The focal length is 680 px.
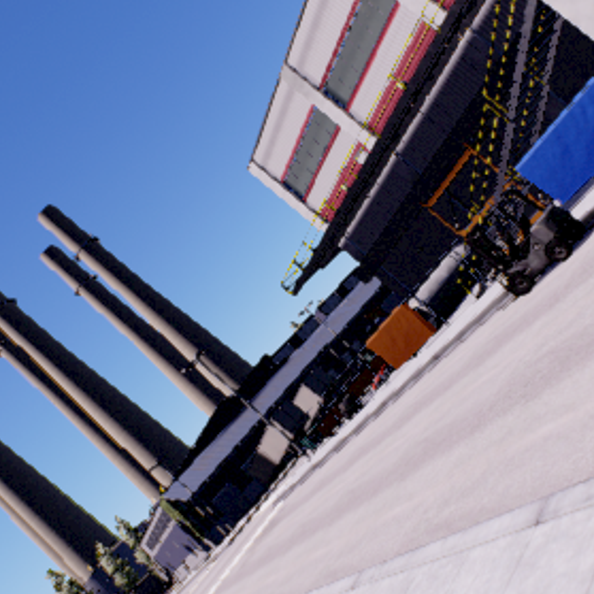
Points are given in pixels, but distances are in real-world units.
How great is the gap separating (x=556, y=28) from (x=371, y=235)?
65.8 feet

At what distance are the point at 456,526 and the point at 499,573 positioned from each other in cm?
306

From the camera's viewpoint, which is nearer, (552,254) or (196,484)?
(552,254)

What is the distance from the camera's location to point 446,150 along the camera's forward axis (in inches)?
1241

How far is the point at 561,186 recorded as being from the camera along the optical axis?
68.8 feet

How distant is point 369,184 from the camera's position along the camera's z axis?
3723cm

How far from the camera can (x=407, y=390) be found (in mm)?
26650

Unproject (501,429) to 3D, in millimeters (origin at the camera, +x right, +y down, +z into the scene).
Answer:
(3302, 2105, 10758)

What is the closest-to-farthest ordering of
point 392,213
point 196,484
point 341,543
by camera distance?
1. point 341,543
2. point 392,213
3. point 196,484

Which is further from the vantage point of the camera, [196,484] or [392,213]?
[196,484]

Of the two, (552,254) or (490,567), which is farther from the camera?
(552,254)

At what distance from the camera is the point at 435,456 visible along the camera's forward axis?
532 inches

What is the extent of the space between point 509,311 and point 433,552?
11.7m

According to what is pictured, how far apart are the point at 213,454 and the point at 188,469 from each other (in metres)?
3.69

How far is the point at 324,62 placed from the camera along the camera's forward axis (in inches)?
1360

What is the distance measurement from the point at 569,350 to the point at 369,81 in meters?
25.6

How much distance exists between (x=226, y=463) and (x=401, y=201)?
48004 mm

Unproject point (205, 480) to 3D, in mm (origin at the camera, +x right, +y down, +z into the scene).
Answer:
(-8972, 18367, 68961)

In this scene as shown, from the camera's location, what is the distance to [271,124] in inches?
1568

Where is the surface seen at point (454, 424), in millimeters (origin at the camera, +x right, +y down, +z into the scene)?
(3349, 2672, 14157)

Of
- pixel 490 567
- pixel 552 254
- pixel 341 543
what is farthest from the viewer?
pixel 552 254

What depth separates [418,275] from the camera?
132 ft

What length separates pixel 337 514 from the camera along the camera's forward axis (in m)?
19.2
